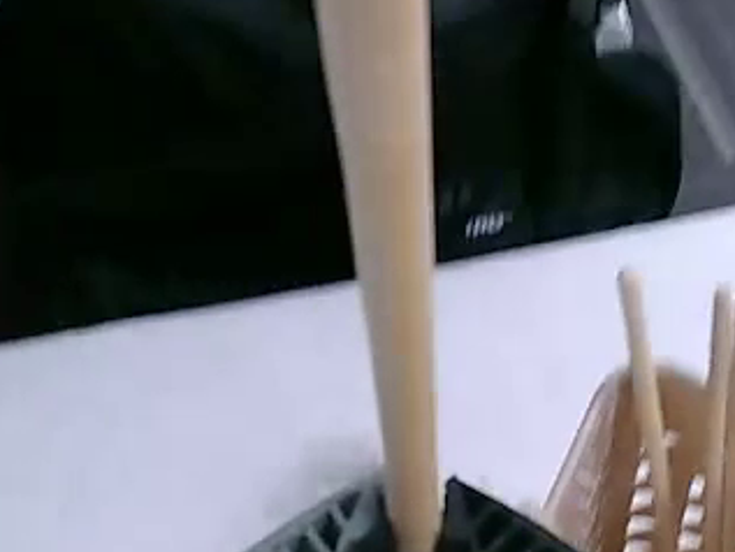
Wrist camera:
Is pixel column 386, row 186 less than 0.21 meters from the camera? yes
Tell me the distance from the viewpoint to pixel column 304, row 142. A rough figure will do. about 0.77 meters
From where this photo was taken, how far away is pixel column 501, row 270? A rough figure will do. about 0.49 meters
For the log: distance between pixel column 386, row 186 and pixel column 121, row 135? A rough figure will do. about 0.70 meters
